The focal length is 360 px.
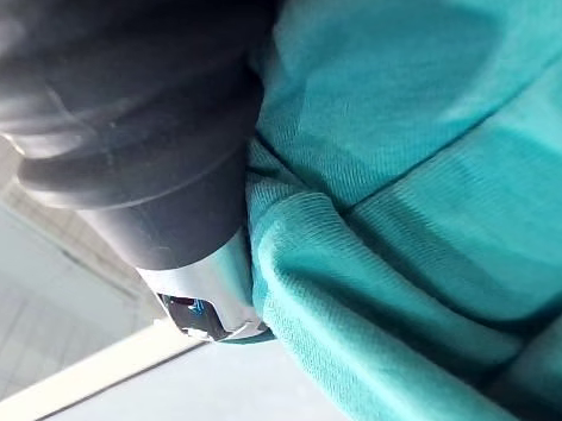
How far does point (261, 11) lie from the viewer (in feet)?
0.246

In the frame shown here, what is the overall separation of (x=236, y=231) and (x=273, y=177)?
0.014m

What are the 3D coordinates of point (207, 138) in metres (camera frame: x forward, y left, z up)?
(0.073, 0.015, 0.015)

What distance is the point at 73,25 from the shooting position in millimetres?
56

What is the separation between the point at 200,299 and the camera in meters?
0.076

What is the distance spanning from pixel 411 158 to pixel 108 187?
0.060m

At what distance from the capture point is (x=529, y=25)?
77 millimetres

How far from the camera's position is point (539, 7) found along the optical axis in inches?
3.00

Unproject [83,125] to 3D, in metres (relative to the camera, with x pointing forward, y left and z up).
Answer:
(0.062, 0.035, 0.015)

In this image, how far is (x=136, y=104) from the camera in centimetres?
6.4

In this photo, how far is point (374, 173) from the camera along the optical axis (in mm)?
76

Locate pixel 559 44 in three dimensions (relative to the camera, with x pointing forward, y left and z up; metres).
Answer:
(0.078, -0.059, 0.035)

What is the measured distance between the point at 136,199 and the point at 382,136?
0.170 ft

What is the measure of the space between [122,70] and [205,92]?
0.016 m

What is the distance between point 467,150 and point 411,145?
0.011 m

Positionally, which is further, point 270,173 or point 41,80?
point 270,173

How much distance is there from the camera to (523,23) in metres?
0.077

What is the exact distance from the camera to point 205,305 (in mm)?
78

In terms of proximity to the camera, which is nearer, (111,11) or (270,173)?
(111,11)

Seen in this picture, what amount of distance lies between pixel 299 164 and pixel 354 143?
1.2 cm
